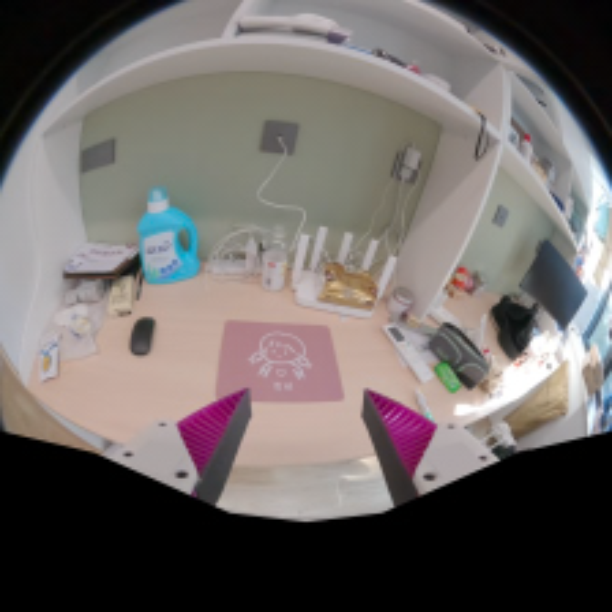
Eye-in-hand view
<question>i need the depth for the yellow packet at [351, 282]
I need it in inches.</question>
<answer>approximately 24.5 in</answer>
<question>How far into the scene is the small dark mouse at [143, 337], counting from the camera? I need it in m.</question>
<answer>approximately 0.444 m</answer>
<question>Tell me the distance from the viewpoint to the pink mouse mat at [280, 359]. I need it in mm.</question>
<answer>approximately 513 mm</answer>
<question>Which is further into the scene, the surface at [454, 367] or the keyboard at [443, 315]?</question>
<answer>the keyboard at [443, 315]</answer>
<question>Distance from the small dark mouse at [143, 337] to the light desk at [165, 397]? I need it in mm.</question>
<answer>approximately 154 mm</answer>
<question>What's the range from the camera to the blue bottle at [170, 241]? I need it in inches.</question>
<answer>approximately 21.4 in</answer>
